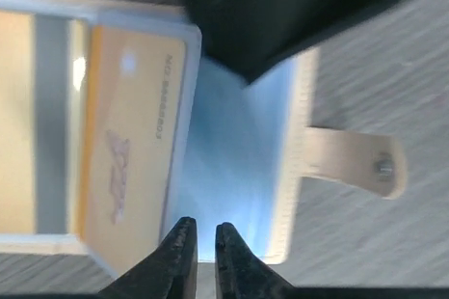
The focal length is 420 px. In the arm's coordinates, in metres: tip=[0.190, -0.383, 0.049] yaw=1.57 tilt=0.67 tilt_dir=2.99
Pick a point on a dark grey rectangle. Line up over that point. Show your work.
Dark grey rectangle: pixel (50, 25)
Spot straight below the gripper: (198, 211)
Gap right in the image ≈ -0.053 m
Gap up in the image ≈ 0.072 m
Image right, in the arm's axes = (cos(yaw), sin(yaw)) = (cos(1.57), sin(1.57)) = (0.001, 1.000)
Image up, in the arm's axes = (-sin(yaw), cos(yaw)) = (-1.000, 0.001)
Move = gap right × image right + gap up × image up = -0.053 × (0.001, 1.000) + 0.072 × (-1.000, 0.001) = (-0.072, -0.053) m
New position = tip + move = (0.190, -0.383) + (-0.072, -0.053) = (0.118, -0.436) m
Distance to move = √((-0.072)² + (-0.053)²) = 0.089 m
Already lined up (within 0.02 m)? 0.089 ≥ 0.02, so no
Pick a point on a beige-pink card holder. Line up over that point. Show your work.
Beige-pink card holder: pixel (348, 157)
Spot straight below the gripper: (198, 211)
Gap right in the image ≈ 0.062 m
Gap up in the image ≈ 0.022 m
Image right, in the arm's axes = (cos(yaw), sin(yaw)) = (cos(1.57), sin(1.57)) = (0.001, 1.000)
Image up, in the arm's axes = (-sin(yaw), cos(yaw)) = (-1.000, 0.001)
Move = gap right × image right + gap up × image up = 0.062 × (0.001, 1.000) + 0.022 × (-1.000, 0.001) = (-0.022, 0.062) m
New position = tip + move = (0.190, -0.383) + (-0.022, 0.062) = (0.168, -0.321) m
Distance to move = √((-0.022)² + 0.062²) = 0.066 m
Already lined up (within 0.02 m)? 0.066 ≥ 0.02, so no
